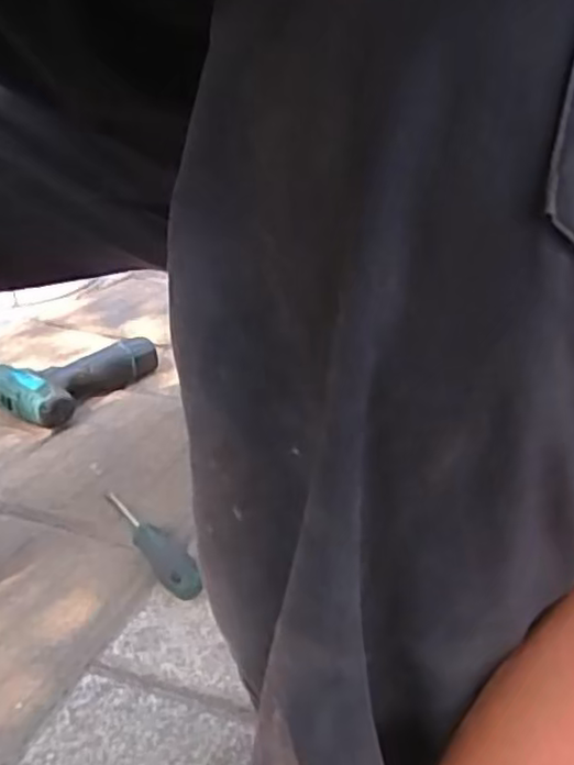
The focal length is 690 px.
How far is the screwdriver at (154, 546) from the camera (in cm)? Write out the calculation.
Edges: (112, 493), (192, 599)
Real size across the line of sight: about 12.9 cm
Apparent size = sqrt((192 - 112)^2 + (599 - 493)^2) = 133 px
Depth = focal length * real size / apparent size = 690 * 12.9 / 133 = 66.9 cm
